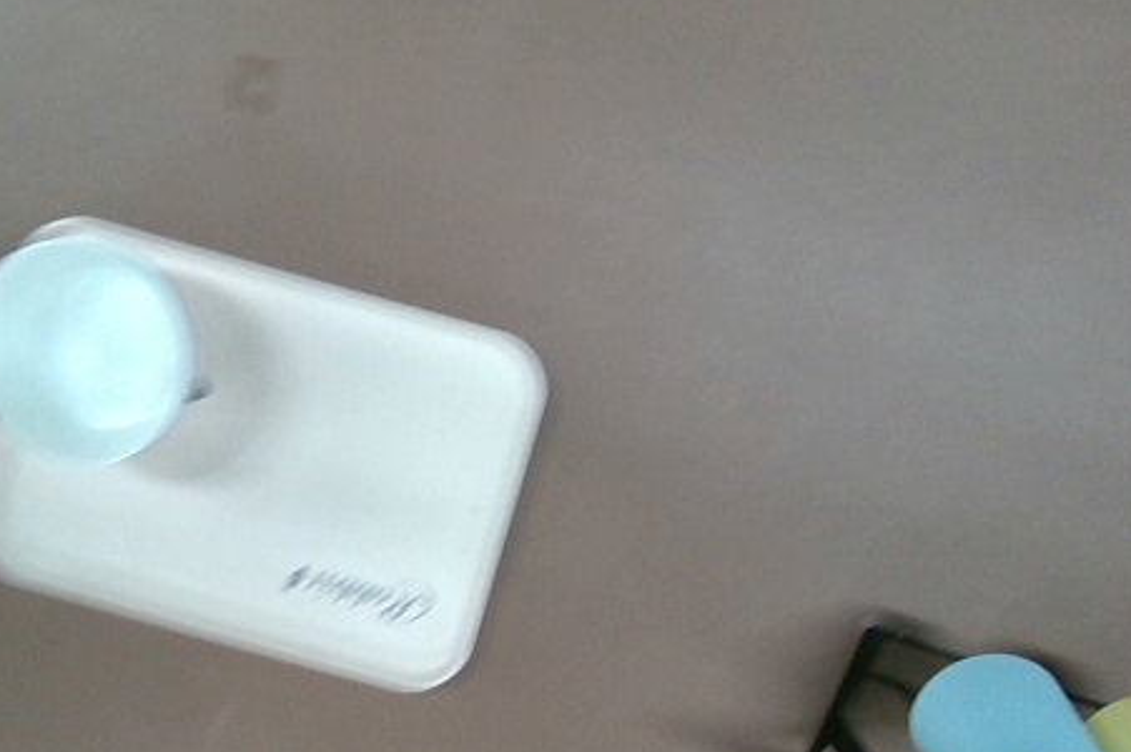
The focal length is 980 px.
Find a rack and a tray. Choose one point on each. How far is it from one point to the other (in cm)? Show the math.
Rack: pixel (868, 725), depth ≈ 58.2 cm
Tray: pixel (367, 487), depth ≈ 57.2 cm
Difference in the image plane ≈ 33.3 cm
Depth difference = 58.2 − 57.2 = 1.0 cm
Total distance = √(difference in the image plane² + depth difference²) = √(33.3² + 1.0²) = 33.3 cm
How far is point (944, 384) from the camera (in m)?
0.542
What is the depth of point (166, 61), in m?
0.535
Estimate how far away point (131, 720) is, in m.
0.614
